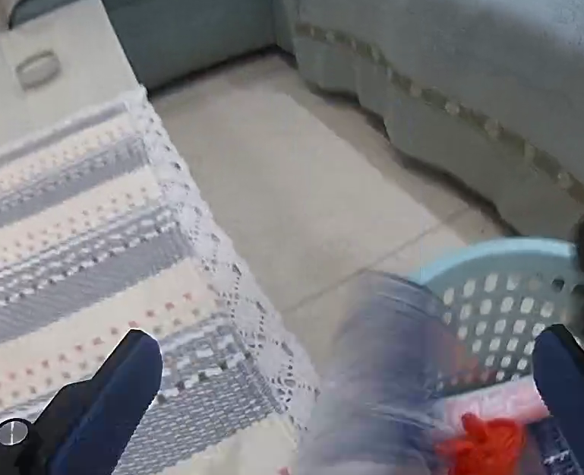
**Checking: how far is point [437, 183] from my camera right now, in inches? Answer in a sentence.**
The estimated depth of point [437, 183] from the camera is 36.2in.

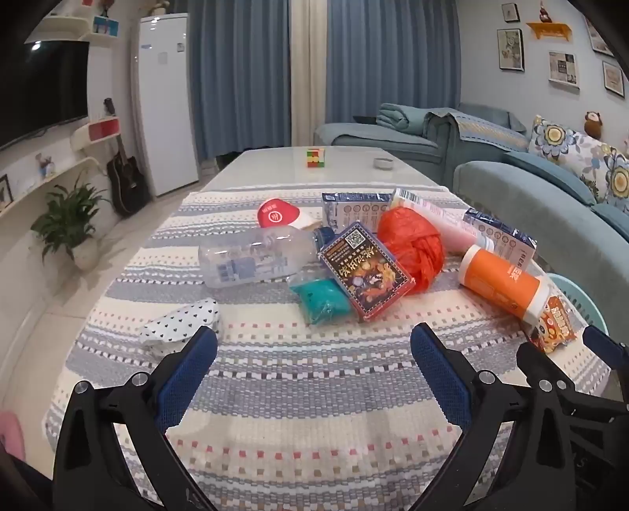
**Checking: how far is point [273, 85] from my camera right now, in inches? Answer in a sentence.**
The estimated depth of point [273, 85] from the camera is 72.3in.

